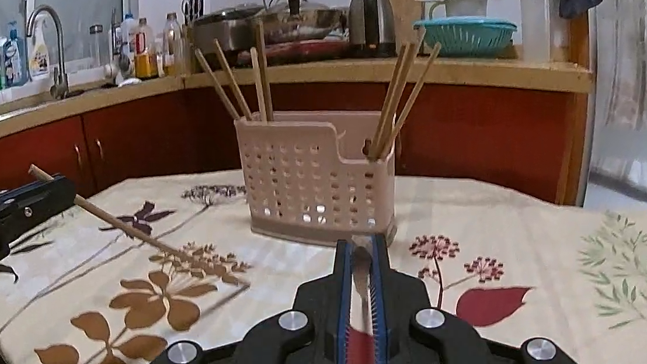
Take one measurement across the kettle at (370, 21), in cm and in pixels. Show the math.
True size ≈ 14.1 cm
Edges: (348, 22), (395, 20)
Size in the image = √((395 − 348)² + (22 − 20)²) = 47 px
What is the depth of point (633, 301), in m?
0.249
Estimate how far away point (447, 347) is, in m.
0.064
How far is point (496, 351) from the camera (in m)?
0.067
